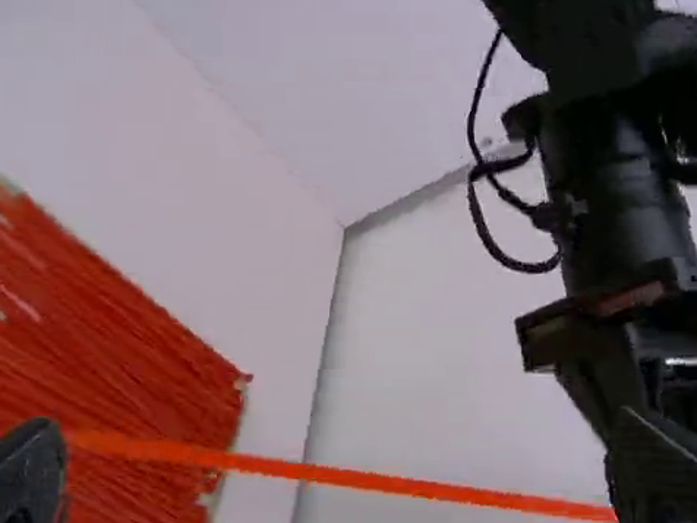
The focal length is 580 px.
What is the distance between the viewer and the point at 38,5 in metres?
0.652

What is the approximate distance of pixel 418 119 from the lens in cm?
89.7

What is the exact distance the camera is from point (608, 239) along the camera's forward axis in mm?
244

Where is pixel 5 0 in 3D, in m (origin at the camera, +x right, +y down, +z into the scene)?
(-0.383, -0.290, 0.613)

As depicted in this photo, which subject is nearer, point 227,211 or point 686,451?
point 686,451

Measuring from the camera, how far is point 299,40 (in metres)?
0.825

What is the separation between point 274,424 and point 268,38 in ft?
1.771

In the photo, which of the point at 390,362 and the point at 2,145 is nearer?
the point at 2,145

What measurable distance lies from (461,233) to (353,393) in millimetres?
293

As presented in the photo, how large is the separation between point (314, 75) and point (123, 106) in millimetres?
291

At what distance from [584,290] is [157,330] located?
0.476 meters

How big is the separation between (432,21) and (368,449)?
22.78 inches

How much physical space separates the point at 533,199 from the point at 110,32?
629 millimetres

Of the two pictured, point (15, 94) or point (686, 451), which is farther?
point (15, 94)

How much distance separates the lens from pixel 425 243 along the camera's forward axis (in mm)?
923

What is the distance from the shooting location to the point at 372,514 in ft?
2.151

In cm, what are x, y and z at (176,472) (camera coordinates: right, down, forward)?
(-16.9, 20.6, 56.6)

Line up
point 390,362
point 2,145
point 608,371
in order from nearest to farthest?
1. point 608,371
2. point 2,145
3. point 390,362

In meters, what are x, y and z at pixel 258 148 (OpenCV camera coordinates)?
(-0.147, -0.184, 0.928)

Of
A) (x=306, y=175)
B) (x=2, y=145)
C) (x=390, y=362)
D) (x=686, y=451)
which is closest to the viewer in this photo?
(x=686, y=451)

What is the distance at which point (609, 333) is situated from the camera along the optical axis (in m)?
0.233

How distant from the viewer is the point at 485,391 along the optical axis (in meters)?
0.674

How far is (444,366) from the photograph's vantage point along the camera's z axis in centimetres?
73.5
